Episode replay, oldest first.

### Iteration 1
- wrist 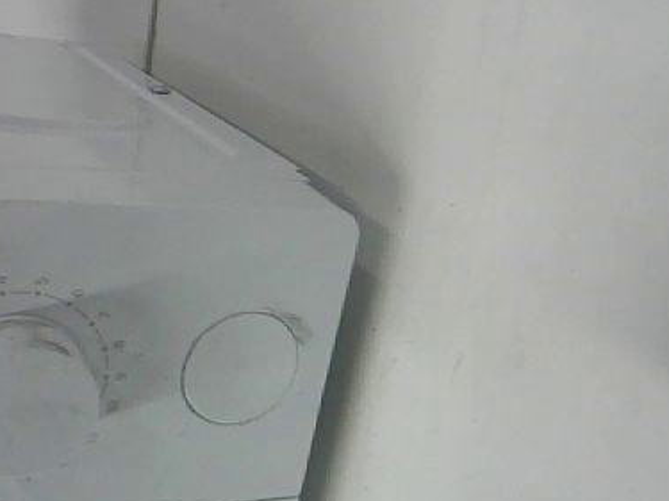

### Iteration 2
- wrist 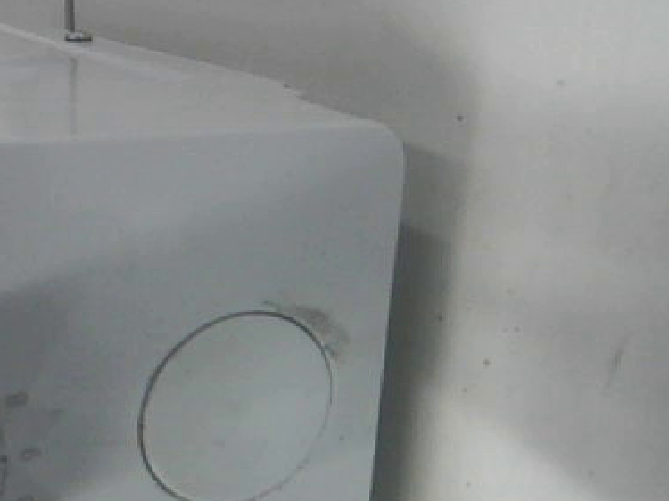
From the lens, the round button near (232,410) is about 15 cm away.
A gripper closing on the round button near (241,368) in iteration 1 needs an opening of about 3 cm.
